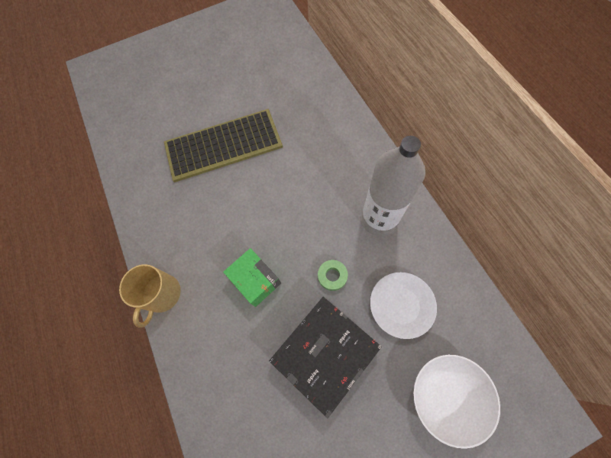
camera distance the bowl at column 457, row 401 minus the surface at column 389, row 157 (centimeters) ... 10
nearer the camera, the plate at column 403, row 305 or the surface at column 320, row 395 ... surface at column 320, row 395
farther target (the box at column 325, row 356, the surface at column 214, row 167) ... surface at column 214, row 167
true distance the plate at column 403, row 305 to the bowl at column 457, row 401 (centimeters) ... 21
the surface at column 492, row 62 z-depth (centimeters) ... 63
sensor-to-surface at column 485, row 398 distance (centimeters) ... 64
